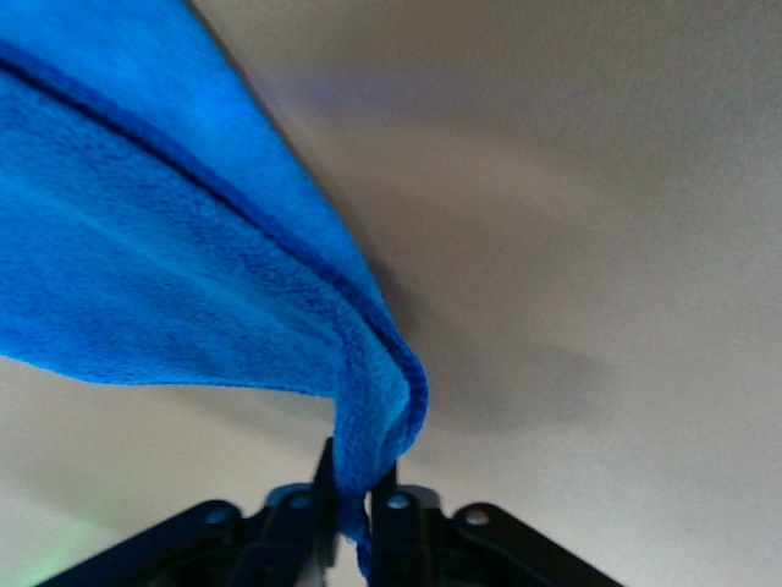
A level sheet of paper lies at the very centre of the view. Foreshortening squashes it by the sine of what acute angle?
52°

